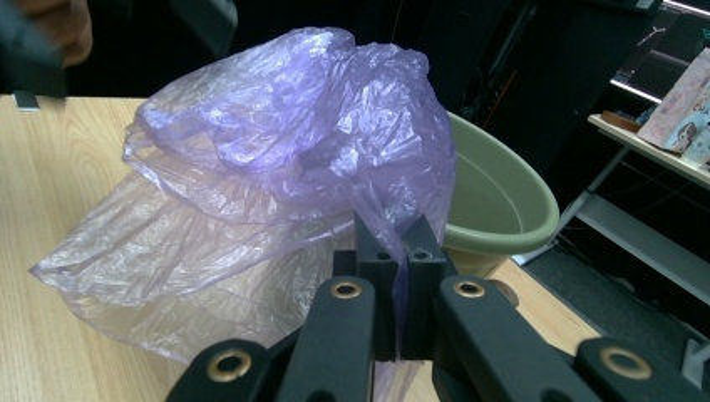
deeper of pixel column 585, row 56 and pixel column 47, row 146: Pixel column 585, row 56
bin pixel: column 504, row 196
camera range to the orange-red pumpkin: No orange-red pumpkin visible
